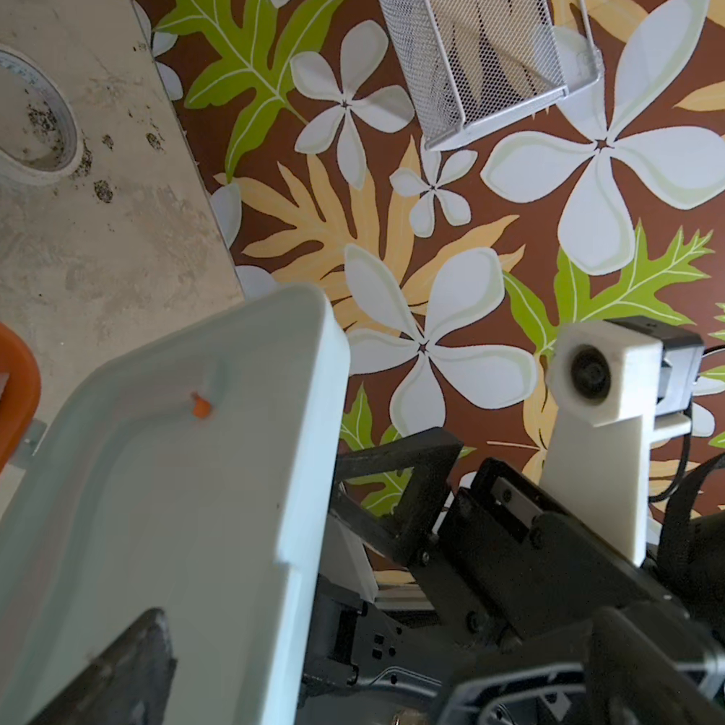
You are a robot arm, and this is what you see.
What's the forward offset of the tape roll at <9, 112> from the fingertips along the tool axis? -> about 34.3 centimeters
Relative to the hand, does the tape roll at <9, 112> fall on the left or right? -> left
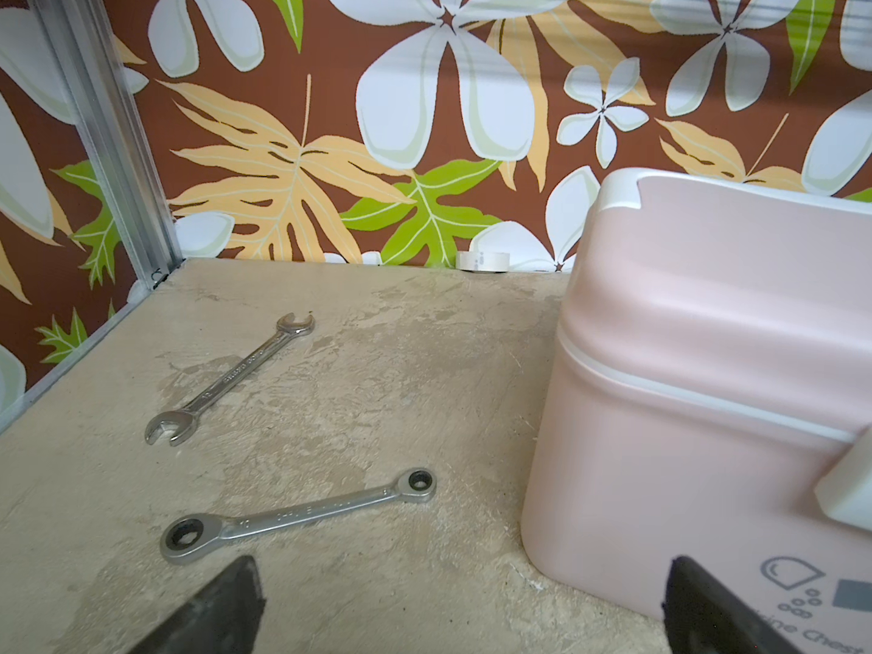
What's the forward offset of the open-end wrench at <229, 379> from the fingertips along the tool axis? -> about 19.6 centimeters
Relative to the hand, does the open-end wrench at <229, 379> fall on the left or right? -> left
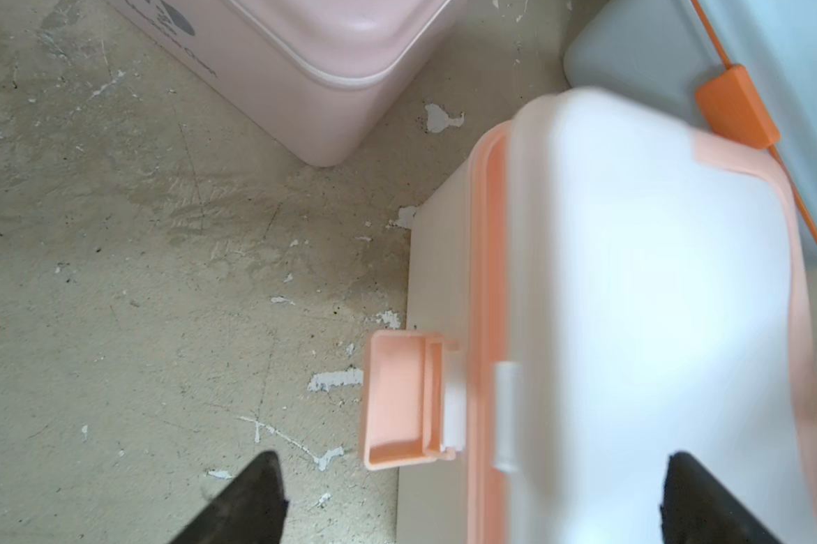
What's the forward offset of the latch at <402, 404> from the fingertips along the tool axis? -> about 6.0 centimeters
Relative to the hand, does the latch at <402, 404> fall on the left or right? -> left
